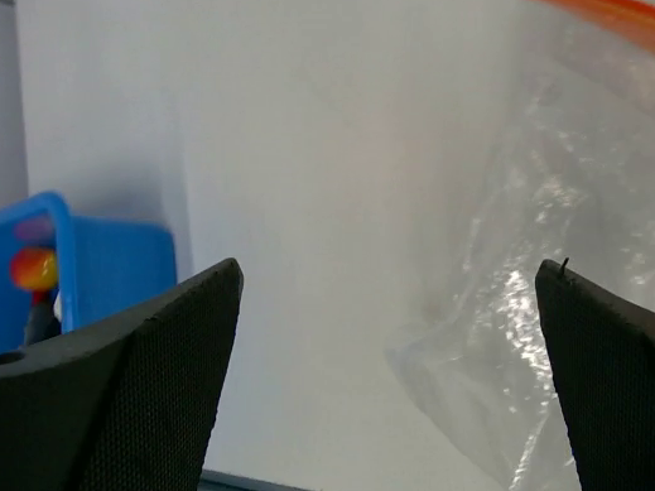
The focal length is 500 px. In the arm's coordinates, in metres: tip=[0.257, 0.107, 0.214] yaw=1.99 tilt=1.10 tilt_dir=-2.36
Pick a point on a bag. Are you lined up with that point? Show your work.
Bag: at (610, 246)
Where the gripper would land if lowered vertically: (563, 269)
Gap right in the image ≈ 0.029 m
Gap up in the image ≈ 0.014 m
Image right, in the arm's axes = (cos(yaw), sin(yaw)) = (cos(1.99), sin(1.99)) = (-0.407, 0.913)
Image up, in the arm's axes = (-sin(yaw), cos(yaw)) = (-0.913, -0.407)
Move = gap right · image right + gap up · image up = 0.029 · (-0.407, 0.913) + 0.014 · (-0.913, -0.407) = (-0.025, 0.021) m
New position = tip + move = (0.257, 0.107) + (-0.025, 0.021) = (0.232, 0.128) m
Distance to move = √((-0.025)² + 0.021²) = 0.033 m
Lined up (within 0.02 m)? 0.033 ≥ 0.02, so no
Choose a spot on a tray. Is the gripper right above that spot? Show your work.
Tray: at (105, 270)
Where the gripper would land if lowered vertically: (563, 269)
Gap right in the image ≈ -0.384 m
Gap up in the image ≈ -0.002 m
Image right, in the arm's axes = (cos(yaw), sin(yaw)) = (cos(1.99), sin(1.99)) = (-0.407, 0.913)
Image up, in the arm's axes = (-sin(yaw), cos(yaw)) = (-0.913, -0.407)
Move = gap right · image right + gap up · image up = -0.384 · (-0.407, 0.913) + (-0.002) · (-0.913, -0.407) = (0.158, -0.350) m
New position = tip + move = (0.257, 0.107) + (0.158, -0.350) = (0.415, -0.243) m
Distance to move = √(0.158² + (-0.350)²) = 0.384 m
Lined up (within 0.02 m)? 0.384 ≥ 0.02, so no
